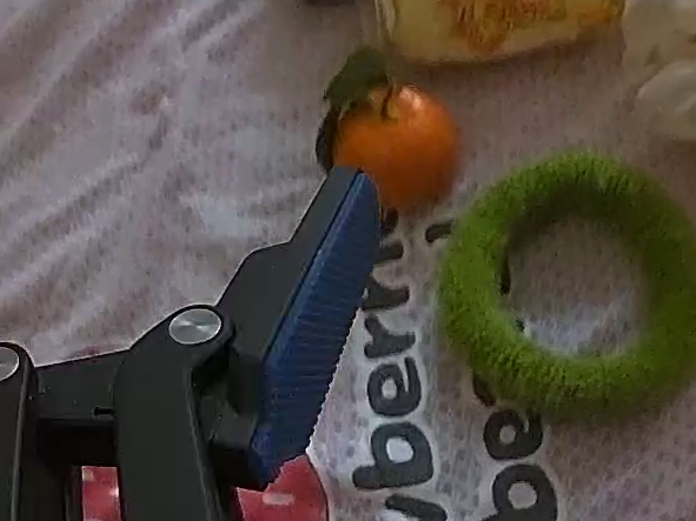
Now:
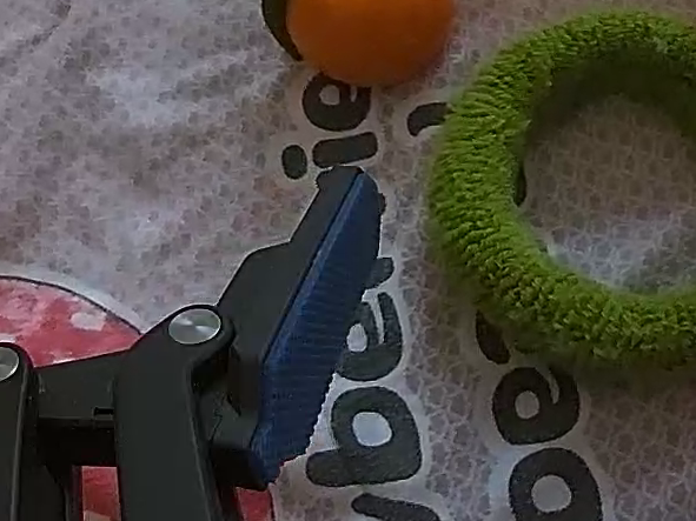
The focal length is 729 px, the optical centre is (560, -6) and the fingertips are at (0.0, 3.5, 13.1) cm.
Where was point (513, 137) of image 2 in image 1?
[498, 248]
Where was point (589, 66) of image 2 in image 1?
[551, 197]
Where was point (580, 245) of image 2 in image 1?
[547, 323]
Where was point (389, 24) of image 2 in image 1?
[408, 163]
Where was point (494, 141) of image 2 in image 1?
[484, 251]
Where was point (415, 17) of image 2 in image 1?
[427, 158]
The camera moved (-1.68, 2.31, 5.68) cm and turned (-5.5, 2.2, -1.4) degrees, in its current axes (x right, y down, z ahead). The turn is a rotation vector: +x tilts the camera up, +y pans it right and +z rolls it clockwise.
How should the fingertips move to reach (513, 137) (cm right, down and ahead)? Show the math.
Same point in image 1: (498, 248)
Lens distortion: too large to triangulate
Depth ≈ 13.9 cm
Right of the camera = (x − centre x) × depth ÷ focal length = (513 − 560) × 13.9 ÷ 729 = -0.9 cm
Down from the camera = (y − centre y) × depth ÷ focal length = (137 − (-6)) × 13.9 ÷ 729 = 2.7 cm
Offset = (right, down, depth) − fingertips = (-0.9, 2.7, 13.9) − (0.0, 3.5, 13.1) = (-0.9, -0.8, 0.8) cm
Between the fingers? maybe
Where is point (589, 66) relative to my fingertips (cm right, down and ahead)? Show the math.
Same point in image 1: (551, 197)
Lens distortion: small
Corrected for the turn = (551, 197) rotated by (5.5, -2.2, 1.4) degrees = (519, 123)
Parallax in x = 519 − 589 = -70 px
Pixels from centre = 519 − 560 = -41 px
Depth = (focal length × move right − pixels from centre × move ahead) ÷ parallax = (729 × (-1.68) − (-41) × 5.68) ÷ (-70) = (-1224.72 − (-232.88)) ÷ (-70) = -991.84 ÷ (-70) = 14.2 cm
Right of the camera = (x − centre x) × depth ÷ focal length = (589 − 560) × 14.2 ÷ 729 = 0.6 cm
Down from the camera = (y − centre y) × depth ÷ focal length = (66 − (-6)) × 14.2 ÷ 729 = 1.4 cm
Offset = (right, down, depth) − fingertips = (0.6, 1.4, 14.2) − (0.0, 3.5, 13.1) = (0.6, -2.1, 1.1) cm
Between the fingers? no
